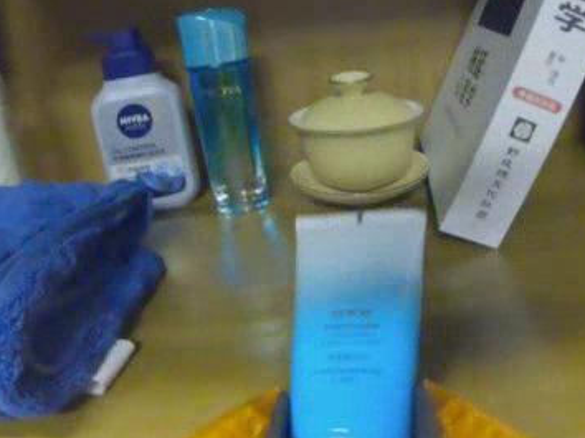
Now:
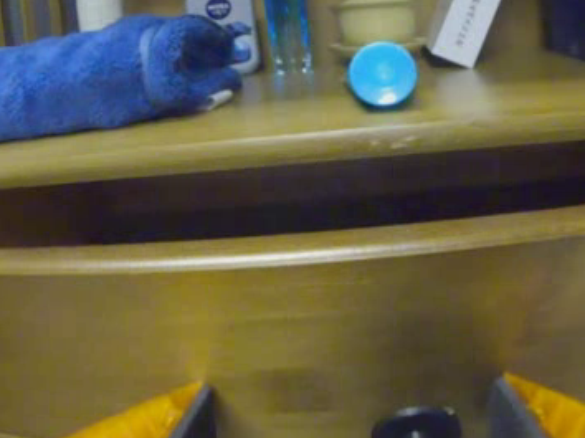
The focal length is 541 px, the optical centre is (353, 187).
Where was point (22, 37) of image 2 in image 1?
out of view
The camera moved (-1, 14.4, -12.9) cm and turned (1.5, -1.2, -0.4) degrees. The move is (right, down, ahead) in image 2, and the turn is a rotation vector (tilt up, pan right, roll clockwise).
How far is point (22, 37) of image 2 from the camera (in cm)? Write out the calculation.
Same point in image 1: out of view, so can't triangulate
Depth by eye ≈ 35.9 cm
